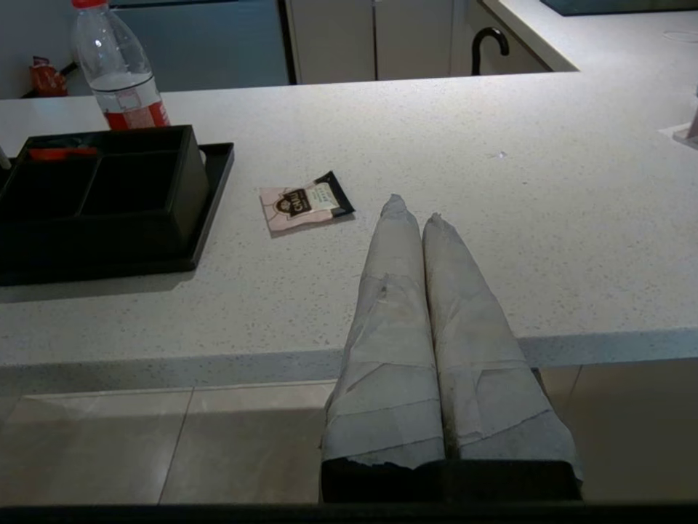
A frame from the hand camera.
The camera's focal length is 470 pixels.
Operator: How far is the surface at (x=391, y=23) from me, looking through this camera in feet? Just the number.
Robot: 6.4
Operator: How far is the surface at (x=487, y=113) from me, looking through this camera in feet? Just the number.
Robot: 2.3
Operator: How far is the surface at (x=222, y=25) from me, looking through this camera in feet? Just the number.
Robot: 6.4
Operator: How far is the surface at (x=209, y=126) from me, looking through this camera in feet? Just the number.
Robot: 2.3
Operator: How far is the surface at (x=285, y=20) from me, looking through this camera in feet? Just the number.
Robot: 6.3
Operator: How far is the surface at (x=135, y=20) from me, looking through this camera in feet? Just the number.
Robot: 6.4
